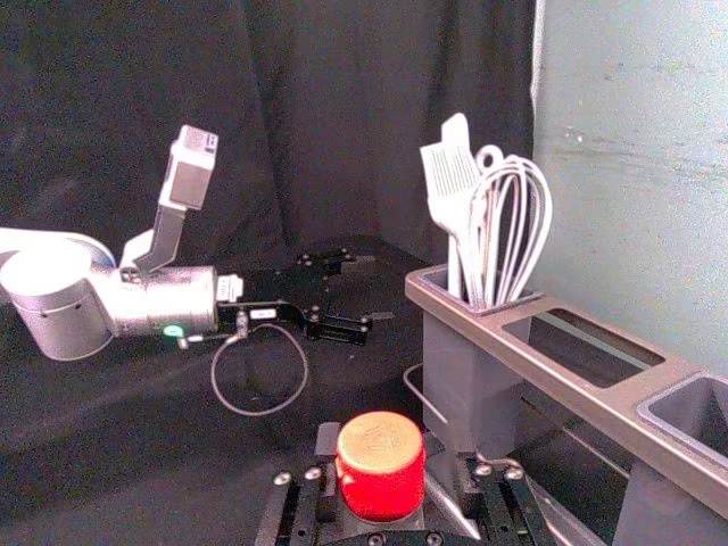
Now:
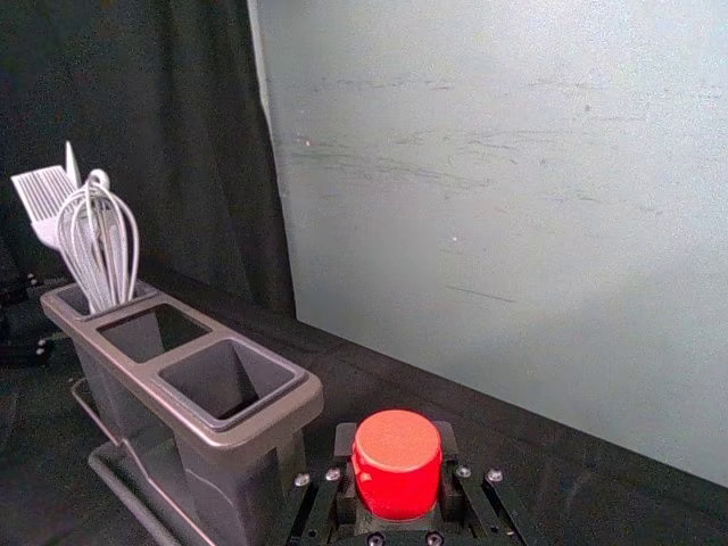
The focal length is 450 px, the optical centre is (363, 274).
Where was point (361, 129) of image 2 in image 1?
[662, 123]
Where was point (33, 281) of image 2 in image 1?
[347, 256]
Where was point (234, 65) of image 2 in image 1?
[511, 50]
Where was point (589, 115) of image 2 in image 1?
out of view
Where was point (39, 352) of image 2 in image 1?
[363, 329]
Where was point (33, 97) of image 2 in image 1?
[325, 81]
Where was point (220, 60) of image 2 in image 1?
[496, 45]
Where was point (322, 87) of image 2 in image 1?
[616, 73]
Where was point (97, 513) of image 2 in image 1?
hidden
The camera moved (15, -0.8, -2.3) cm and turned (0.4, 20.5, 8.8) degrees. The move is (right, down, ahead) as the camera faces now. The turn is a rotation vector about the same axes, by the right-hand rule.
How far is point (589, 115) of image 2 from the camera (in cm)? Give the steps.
In image 1: out of view, so can't triangulate
Depth ≈ 56.3 cm
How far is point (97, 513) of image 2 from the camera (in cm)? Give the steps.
In image 1: hidden, so can't triangulate
Depth ≈ 33.3 cm
